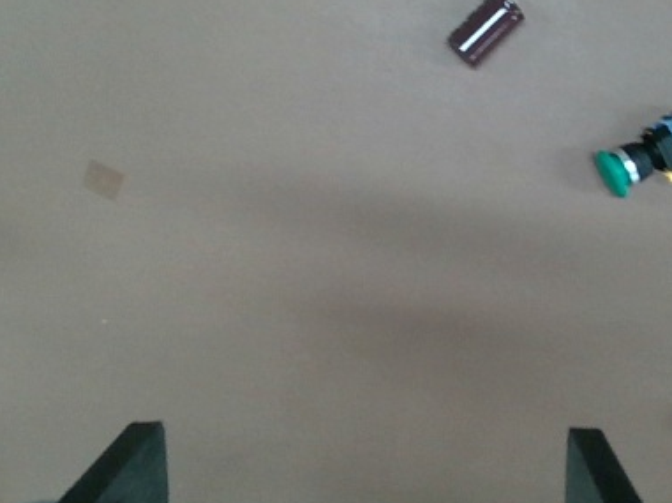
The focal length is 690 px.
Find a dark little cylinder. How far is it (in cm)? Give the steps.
Pixel: (492, 22)
Endpoints: (459, 55), (513, 0)
Span in pixels = √((513 - 459)² + (55 - 0)²) = 77 px
Real span ≈ 5.4 cm
Depth = focal length × real span / span in pixels = 690 × 5.4 / 77 = 48.4 cm
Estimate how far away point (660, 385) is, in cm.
53.4
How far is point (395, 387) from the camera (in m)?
0.547
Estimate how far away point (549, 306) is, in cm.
53.1
